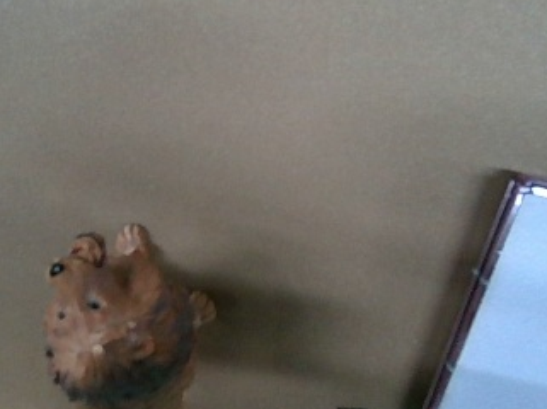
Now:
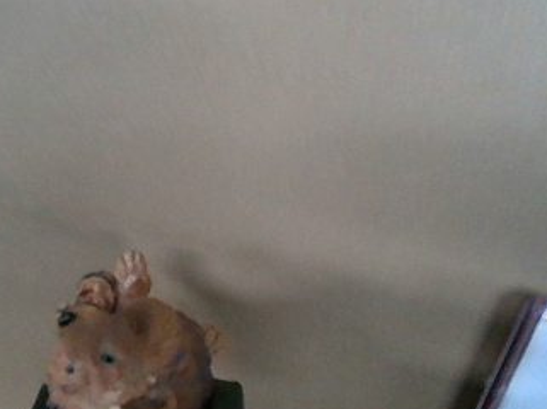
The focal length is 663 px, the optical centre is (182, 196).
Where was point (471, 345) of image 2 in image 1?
[455, 236]
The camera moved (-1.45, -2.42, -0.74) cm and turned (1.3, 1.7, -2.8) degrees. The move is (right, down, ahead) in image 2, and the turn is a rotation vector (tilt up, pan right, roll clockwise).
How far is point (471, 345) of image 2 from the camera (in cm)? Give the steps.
In image 1: (455, 236)
Lens distortion: small
Without the rotation = (455, 236) rotated by (-1.3, -1.7, 2.8) degrees = (430, 263)
Disparity in y = 263 - 345 = -82 px
Pixels from centre = 263 - 196 = 67 px
Depth = (focal length * move down - pixels from centre * move ahead) / disparity = (663 * (-2.42) - 67 * (-0.74)) / (-82) = (-1604.46 - (-49.58)) / (-82) = -1554.88 / (-82) = 19.0 cm
